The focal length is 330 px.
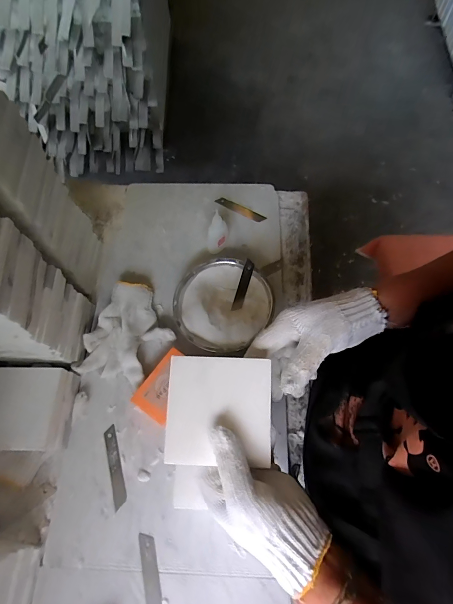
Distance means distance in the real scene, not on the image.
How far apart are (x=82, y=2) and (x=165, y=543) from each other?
1.72m

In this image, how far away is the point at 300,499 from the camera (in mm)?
294

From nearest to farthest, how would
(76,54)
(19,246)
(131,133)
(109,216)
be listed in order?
(19,246), (109,216), (76,54), (131,133)

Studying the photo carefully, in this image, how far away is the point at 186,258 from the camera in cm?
57.2

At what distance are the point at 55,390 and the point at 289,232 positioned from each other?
45.5cm

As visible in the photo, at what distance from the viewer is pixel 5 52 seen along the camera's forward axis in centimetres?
128.5

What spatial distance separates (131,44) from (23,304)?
1.34m

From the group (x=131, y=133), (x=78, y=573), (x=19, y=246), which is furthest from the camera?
(x=131, y=133)

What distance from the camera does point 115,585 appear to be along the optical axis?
39.1cm

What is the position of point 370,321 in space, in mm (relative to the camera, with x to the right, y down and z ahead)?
(147, 20, 334)

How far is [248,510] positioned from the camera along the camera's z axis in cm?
27.0

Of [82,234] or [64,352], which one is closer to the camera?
[64,352]

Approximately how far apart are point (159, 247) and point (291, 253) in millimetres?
235

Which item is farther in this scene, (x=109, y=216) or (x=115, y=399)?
(x=109, y=216)

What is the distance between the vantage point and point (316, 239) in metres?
1.65

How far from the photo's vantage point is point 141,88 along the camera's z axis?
135.6 cm

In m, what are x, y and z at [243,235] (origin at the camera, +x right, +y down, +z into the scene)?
(0.031, -0.123, 0.609)

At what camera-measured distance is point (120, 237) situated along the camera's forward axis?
59.8 cm

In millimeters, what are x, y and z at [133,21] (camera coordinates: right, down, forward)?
(-351, -1055, 1233)

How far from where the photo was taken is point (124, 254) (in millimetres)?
579

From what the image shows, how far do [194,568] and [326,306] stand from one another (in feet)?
1.17

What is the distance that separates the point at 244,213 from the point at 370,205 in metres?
1.36

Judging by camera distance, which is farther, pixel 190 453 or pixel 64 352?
pixel 64 352
